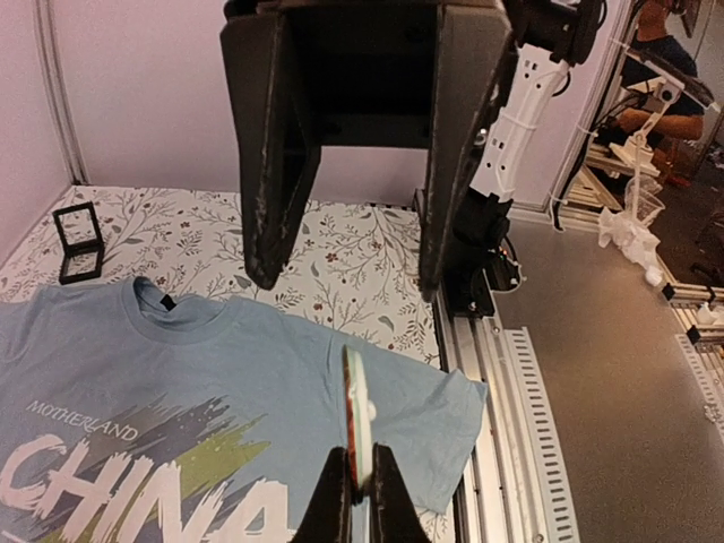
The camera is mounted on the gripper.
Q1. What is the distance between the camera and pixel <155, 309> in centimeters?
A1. 45.0 centimetres.

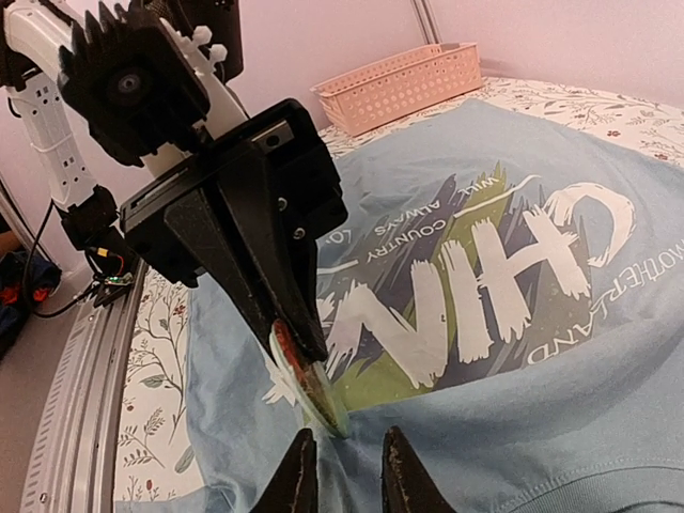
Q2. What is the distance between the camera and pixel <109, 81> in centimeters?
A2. 8.3 centimetres.

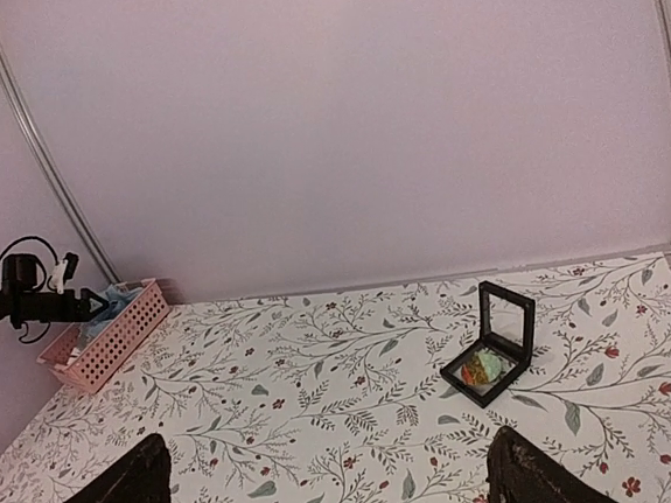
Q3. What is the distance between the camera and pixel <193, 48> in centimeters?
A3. 52.4 centimetres.

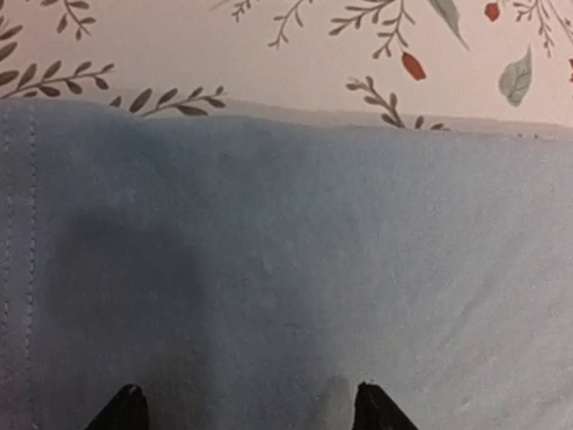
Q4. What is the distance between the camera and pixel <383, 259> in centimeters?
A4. 11.9 centimetres.

